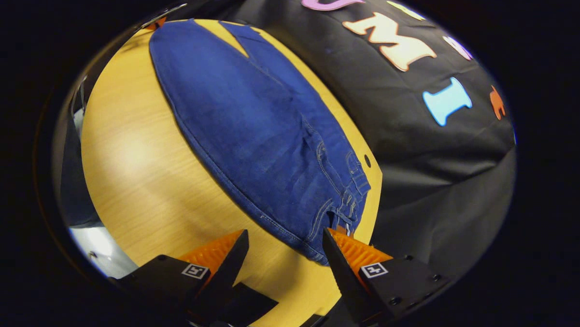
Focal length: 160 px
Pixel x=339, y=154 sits 36.9 centimeters from the camera.
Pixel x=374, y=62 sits 43.3 centimeters from the camera.
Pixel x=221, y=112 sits 18.1 centimeters from the camera.
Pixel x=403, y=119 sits 48.6 centimeters from the camera.
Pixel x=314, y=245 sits 18.2 centimeters from the camera.
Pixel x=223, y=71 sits 20.9 centimeters from the camera.
